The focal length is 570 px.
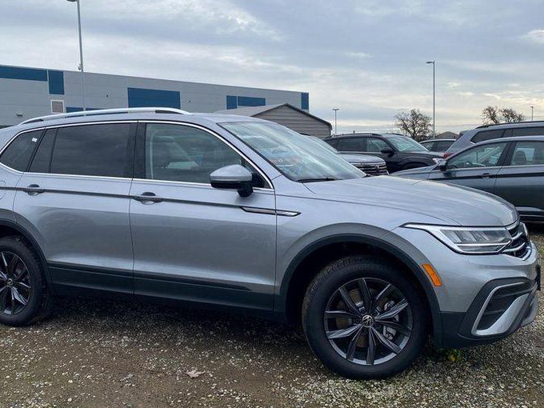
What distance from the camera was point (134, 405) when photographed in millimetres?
3321

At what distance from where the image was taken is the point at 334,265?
3.55 m

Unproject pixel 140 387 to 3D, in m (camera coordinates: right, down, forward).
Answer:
(-0.83, 1.15, 3.55)

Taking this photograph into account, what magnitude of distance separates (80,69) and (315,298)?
32296 millimetres

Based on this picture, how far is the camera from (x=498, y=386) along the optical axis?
3.50m

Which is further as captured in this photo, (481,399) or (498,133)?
(498,133)

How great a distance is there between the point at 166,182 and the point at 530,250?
2.50 meters

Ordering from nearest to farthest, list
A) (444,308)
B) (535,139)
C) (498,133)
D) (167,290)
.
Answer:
(444,308)
(167,290)
(535,139)
(498,133)

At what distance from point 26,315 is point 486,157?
723 cm

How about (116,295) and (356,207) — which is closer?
(356,207)

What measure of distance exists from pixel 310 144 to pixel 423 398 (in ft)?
7.36

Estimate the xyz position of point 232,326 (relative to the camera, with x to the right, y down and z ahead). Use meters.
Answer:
(-0.32, 0.98, 4.58)

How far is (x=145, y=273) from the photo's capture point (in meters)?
4.08

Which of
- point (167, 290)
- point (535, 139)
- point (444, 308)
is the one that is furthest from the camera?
point (535, 139)

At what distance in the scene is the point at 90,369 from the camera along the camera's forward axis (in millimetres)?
3846

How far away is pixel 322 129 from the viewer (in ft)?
126

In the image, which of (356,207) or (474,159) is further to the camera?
(474,159)

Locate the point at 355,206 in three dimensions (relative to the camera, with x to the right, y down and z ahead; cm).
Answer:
(52, 2, 354)

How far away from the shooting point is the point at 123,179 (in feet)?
13.9

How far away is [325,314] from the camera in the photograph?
3534 millimetres

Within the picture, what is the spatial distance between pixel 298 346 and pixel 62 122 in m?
2.66

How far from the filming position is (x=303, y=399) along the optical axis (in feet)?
11.0

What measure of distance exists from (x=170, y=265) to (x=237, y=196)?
710 millimetres
